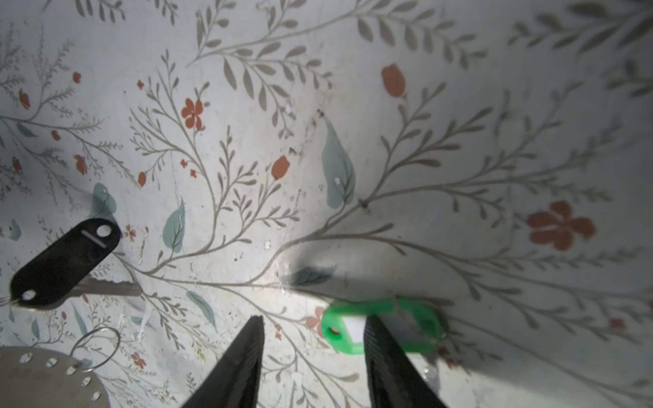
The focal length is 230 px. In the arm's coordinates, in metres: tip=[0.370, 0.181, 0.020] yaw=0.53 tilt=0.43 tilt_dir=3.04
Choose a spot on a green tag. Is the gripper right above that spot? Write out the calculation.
Green tag: at (354, 328)
Spot straight below the gripper: (320, 312)
Error right in the picture: about 0.015 m
Error up in the picture: about -0.002 m
Picture right, in the arm's axes = (cos(yaw), sin(yaw)) = (cos(0.53), sin(0.53)) = (0.863, 0.506)
Picture up, in the arm's axes = (-sin(yaw), cos(yaw)) = (-0.506, 0.863)
Move = error right * picture right + error up * picture up = 0.015 * (0.863, 0.506) + (-0.002) * (-0.506, 0.863) = (0.014, 0.006) m
Target = tip + move = (0.370, 0.181) + (0.014, 0.006) = (0.384, 0.187) m
Length of the move = sqrt(0.014^2 + 0.006^2) = 0.015 m
Lined up (within 0.02 m)? 0.015 < 0.02, so yes
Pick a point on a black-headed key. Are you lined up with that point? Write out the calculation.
Black-headed key: at (64, 262)
Spot straight below the gripper: (320, 312)
Error right in the picture: about -0.144 m
Error up in the picture: about 0.009 m
Picture right, in the arm's axes = (cos(yaw), sin(yaw)) = (cos(0.53), sin(0.53)) = (0.863, 0.506)
Picture up, in the arm's axes = (-sin(yaw), cos(yaw)) = (-0.506, 0.863)
Move = error right * picture right + error up * picture up = -0.144 * (0.863, 0.506) + 0.009 * (-0.506, 0.863) = (-0.129, -0.065) m
Target = tip + move = (0.370, 0.181) + (-0.129, -0.065) = (0.241, 0.116) m
Length of the move = sqrt((-0.129)^2 + (-0.065)^2) = 0.144 m
Lined up (within 0.02 m)? 0.144 >= 0.02, so no
